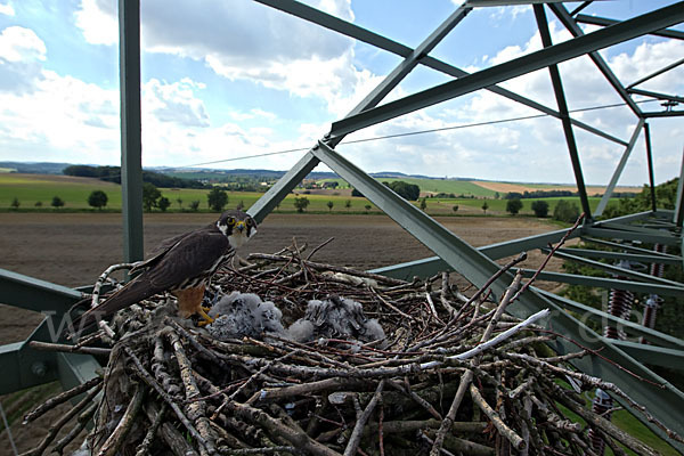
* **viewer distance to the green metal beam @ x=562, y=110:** 2.70 meters
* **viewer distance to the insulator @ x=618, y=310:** 4.56 meters
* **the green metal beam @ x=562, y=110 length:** 1.27 meters
